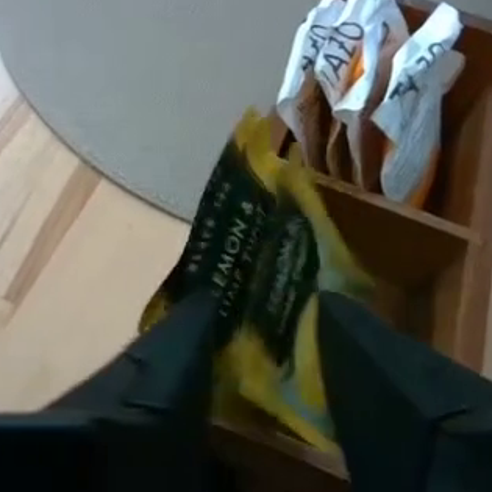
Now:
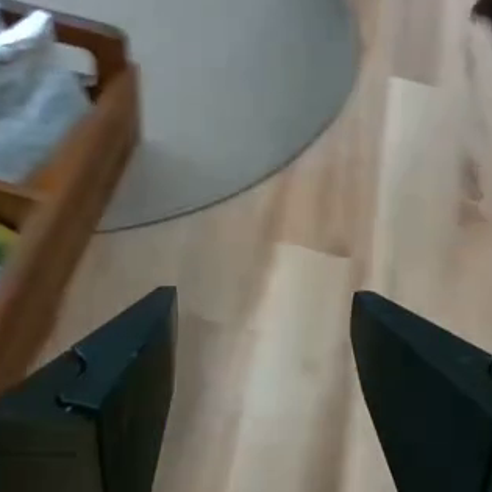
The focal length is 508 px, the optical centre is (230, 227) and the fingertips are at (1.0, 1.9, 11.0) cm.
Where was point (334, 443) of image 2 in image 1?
out of view
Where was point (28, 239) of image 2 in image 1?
[471, 288]
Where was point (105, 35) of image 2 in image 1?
out of view
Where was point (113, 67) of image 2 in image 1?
out of view
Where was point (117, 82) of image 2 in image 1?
out of view
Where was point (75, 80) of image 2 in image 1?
[440, 89]
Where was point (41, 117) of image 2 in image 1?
[421, 133]
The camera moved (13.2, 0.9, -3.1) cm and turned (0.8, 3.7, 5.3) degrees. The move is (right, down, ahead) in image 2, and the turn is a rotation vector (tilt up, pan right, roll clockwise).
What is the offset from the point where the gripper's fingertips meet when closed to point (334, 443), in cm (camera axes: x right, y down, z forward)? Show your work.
Same point in image 1: out of view, so can't triangulate
Depth: about 19.7 cm
Right of the camera = (x - centre x) * depth / focal length = (334 - 230) * 19.7 / 508 = 4.0 cm
Down from the camera = (y - centre y) * depth / focal length = (443 - 227) * 19.7 / 508 = 8.4 cm
Offset = (right, down, depth) - fingertips = (4.0, 8.4, 19.7) - (1.0, 1.9, 11.0) = (3.0, 6.5, 8.7) cm
Between the fingers? no
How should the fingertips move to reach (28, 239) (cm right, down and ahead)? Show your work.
Same point in image 1: (471, 288)
Lens distortion: small
Without the rotation = (471, 288) rotated by (-0.8, -3.7, -5.3) degrees = (437, 273)
Parallax in x = 437 - 28 = 409 px
Pixels from centre = 437 - 230 = 207 px
Depth = (focal length * move right - pixels from centre * move ahead) / parallax = (508 * 13.2 - 207 * (-3.1)) / 409 = (6705.6 - (-641.7)) / 409 = 7347.3 / 409 = 18.0 cm
Right of the camera = (x - centre x) * depth / focal length = (28 - 230) * 18.0 / 508 = -7.2 cm
Down from the camera = (y - centre y) * depth / focal length = (239 - 227) * 18.0 / 508 = 0.4 cm
Offset = (right, down, depth) - fingertips = (-7.2, 0.4, 18.0) - (1.0, 1.9, 11.0) = (-8.2, -1.5, 7.0) cm
Between the fingers? no
